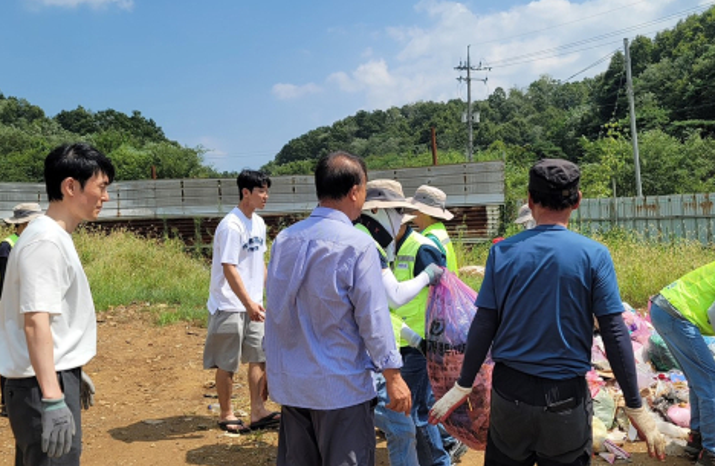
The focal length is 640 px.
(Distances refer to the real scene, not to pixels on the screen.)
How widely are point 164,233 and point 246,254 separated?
13306 millimetres

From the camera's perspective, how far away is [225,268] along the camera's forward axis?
166 inches

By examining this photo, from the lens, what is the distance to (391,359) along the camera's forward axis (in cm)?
225

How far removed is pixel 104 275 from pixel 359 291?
1039 centimetres

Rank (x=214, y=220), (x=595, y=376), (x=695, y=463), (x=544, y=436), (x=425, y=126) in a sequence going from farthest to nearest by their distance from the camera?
(x=425, y=126) → (x=214, y=220) → (x=595, y=376) → (x=695, y=463) → (x=544, y=436)

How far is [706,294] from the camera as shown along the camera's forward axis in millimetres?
3648

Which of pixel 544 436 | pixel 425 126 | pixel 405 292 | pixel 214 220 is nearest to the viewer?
pixel 544 436

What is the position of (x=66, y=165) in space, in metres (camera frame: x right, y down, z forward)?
(-0.98, -0.23, 2.21)

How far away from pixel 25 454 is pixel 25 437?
6cm

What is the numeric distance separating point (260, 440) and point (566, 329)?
2.95m

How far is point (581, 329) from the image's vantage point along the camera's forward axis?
6.80 ft

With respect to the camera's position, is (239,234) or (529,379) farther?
(239,234)

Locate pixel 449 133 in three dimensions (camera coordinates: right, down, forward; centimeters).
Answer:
(906, -969, 6262)

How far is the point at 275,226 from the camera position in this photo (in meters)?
16.9

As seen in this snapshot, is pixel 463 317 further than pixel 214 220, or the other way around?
pixel 214 220

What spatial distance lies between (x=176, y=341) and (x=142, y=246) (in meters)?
6.12

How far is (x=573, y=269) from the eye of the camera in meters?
2.05

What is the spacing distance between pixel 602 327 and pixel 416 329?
1.21 metres

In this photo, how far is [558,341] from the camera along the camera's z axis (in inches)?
80.3

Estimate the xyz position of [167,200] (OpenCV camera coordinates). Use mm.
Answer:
(-5613, -942, 19246)

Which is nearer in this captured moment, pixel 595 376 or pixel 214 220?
pixel 595 376

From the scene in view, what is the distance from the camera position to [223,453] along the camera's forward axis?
4.27m

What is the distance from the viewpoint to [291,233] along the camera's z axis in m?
2.36
